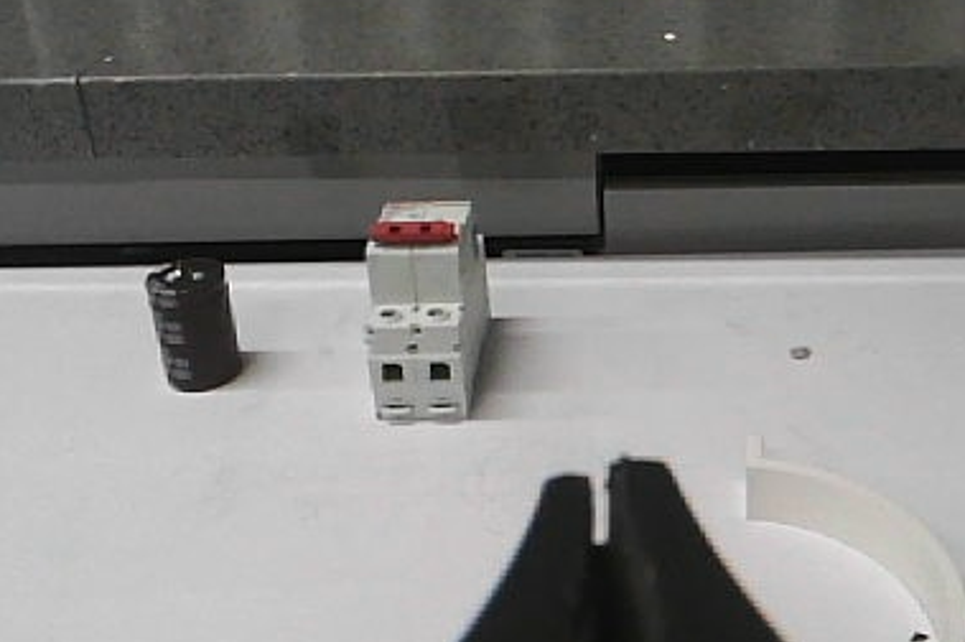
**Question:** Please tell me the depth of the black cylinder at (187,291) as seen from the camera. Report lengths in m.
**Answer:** The black cylinder at (187,291) has a depth from the camera of 0.488 m.

